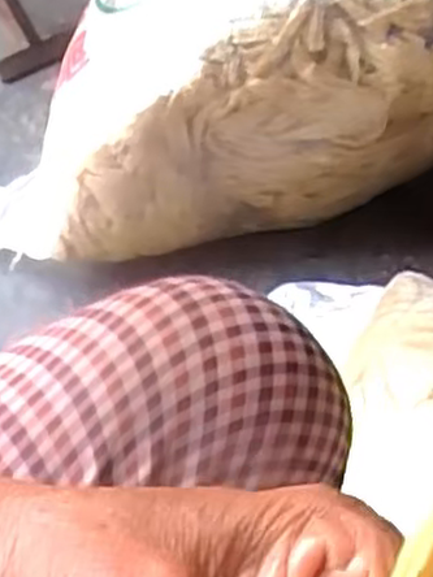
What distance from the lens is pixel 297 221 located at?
3.194ft

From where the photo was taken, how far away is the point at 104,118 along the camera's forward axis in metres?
1.001

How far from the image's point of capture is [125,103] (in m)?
0.985

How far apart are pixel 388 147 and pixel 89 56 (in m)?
0.333

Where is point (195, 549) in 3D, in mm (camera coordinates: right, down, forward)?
(-4, 49, 175)

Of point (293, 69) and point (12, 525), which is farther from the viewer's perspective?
point (293, 69)

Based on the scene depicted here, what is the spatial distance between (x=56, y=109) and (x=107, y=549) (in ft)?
2.928

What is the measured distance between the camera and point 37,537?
181 mm

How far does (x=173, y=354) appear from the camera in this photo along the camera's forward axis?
0.322 meters

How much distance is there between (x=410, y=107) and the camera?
0.842 meters

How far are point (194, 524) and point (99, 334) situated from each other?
0.164 m

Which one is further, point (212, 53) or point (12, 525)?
point (212, 53)

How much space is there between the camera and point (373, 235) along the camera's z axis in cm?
98.2

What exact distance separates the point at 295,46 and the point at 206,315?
0.553 meters

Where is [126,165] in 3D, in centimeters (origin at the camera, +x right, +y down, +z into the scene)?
(-8.5, -11.7, 88.6)

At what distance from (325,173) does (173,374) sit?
605 mm

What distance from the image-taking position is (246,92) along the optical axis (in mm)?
845

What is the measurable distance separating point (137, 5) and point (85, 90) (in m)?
0.110

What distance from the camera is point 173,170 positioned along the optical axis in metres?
0.901

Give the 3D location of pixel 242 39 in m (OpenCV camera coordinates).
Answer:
(0.024, -0.224, 0.832)
